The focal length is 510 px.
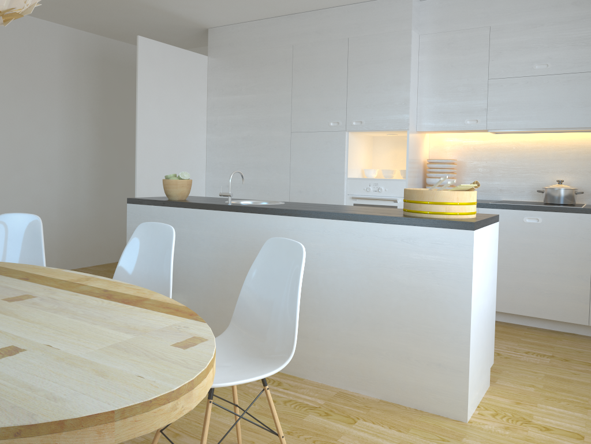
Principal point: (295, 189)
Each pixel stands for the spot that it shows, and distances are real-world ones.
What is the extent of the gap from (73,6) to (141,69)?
94 centimetres

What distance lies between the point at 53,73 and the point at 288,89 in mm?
2596

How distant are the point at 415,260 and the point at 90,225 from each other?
180 inches

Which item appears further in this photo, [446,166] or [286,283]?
[446,166]

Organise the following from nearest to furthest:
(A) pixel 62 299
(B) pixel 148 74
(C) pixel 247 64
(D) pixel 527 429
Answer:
(A) pixel 62 299, (D) pixel 527 429, (B) pixel 148 74, (C) pixel 247 64

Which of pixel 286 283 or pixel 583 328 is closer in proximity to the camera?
pixel 286 283

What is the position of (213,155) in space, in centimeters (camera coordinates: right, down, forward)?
(-89, -37, 556)

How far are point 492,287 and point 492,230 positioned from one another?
0.33 metres

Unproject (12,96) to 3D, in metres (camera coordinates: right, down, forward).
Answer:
(-2.85, -0.94, 5.15)

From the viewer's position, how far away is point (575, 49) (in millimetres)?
3898

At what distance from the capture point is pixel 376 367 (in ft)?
8.70

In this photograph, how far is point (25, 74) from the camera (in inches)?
207

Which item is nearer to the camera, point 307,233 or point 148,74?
point 307,233

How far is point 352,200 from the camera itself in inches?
186

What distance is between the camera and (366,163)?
16.7 feet

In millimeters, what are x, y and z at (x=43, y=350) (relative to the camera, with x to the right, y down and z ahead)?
(-599, 382, 1215)

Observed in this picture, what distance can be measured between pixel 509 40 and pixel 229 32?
9.13 ft

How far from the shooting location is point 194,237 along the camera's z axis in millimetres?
3307

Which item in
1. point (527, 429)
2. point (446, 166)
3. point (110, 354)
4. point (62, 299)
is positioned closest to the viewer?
point (110, 354)

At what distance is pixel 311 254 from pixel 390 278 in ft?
1.54

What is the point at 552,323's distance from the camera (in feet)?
12.8

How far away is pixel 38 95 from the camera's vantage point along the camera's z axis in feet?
17.7

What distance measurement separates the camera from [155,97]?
4973 millimetres
